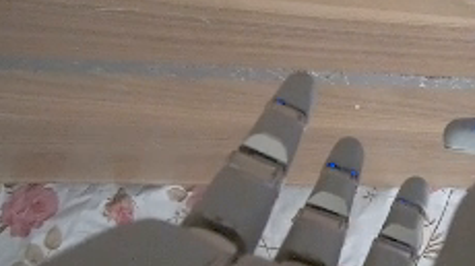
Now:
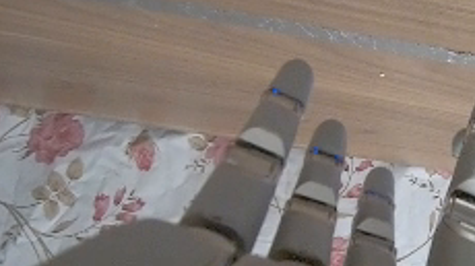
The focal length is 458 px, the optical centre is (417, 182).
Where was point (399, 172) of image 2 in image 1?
[382, 194]
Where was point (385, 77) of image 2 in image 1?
[360, 108]
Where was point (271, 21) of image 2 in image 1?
[242, 71]
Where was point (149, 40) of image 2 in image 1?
[119, 102]
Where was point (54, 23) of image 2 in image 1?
[18, 99]
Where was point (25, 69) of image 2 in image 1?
out of view
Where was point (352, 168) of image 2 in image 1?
hidden
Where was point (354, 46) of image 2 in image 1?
[326, 83]
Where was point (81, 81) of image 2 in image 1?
[50, 150]
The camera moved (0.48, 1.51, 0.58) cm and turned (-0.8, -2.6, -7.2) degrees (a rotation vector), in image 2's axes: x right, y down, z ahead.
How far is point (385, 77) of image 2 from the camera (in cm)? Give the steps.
In image 1: (360, 108)
Lens distortion: small, but non-square pixels can throw off triangulation
Estimated depth ~ 43.4 cm
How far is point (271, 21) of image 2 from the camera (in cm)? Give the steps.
In image 1: (242, 71)
Lens distortion: small, but non-square pixels can throw off triangulation
Estimated depth ~ 37.0 cm
